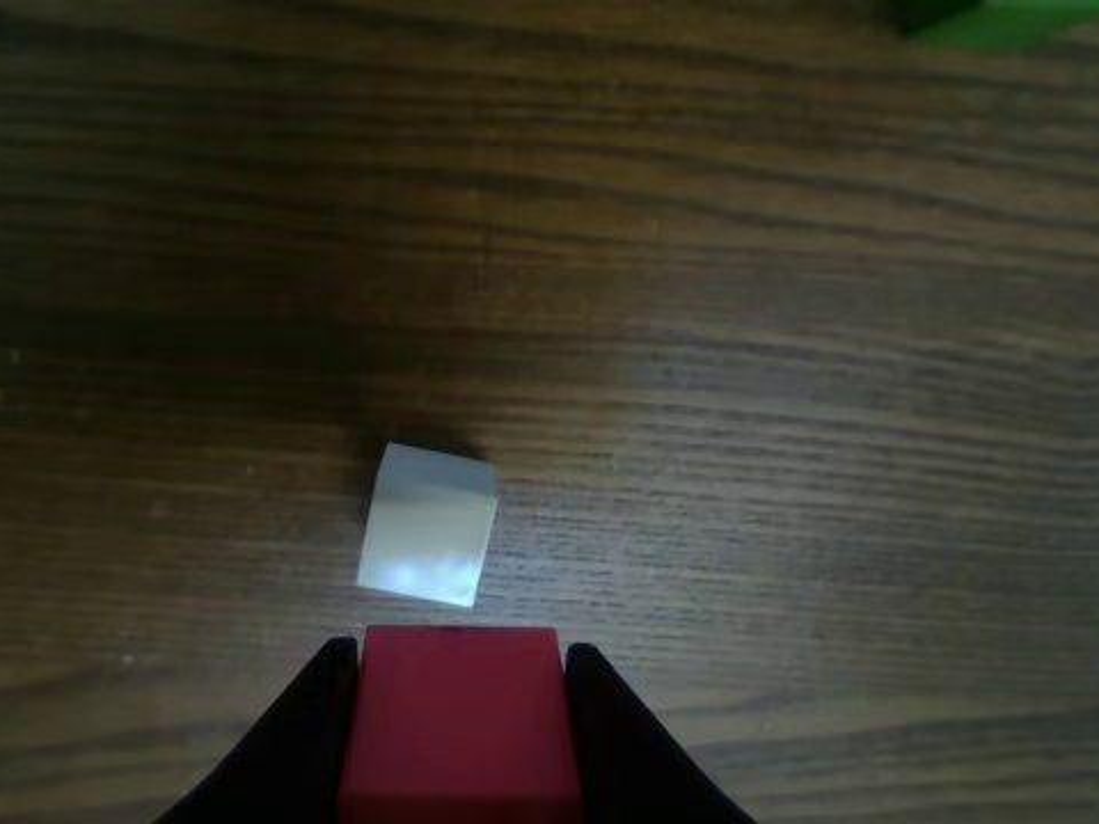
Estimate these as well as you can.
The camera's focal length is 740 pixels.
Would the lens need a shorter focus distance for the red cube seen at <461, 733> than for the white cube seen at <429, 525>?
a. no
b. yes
b
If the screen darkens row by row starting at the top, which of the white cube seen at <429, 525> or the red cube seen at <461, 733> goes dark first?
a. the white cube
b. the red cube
a
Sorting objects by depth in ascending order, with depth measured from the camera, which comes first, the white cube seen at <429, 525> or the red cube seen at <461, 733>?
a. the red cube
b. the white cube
a
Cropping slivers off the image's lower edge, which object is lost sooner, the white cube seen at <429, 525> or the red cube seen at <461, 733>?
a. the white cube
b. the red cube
b
